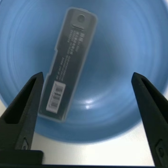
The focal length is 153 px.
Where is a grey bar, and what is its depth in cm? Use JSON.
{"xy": [69, 63], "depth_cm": 17.0}
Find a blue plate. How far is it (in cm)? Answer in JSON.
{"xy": [133, 45], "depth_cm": 18.5}
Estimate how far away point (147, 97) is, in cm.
9.5
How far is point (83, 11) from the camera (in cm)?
16.6
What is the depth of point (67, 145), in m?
0.202
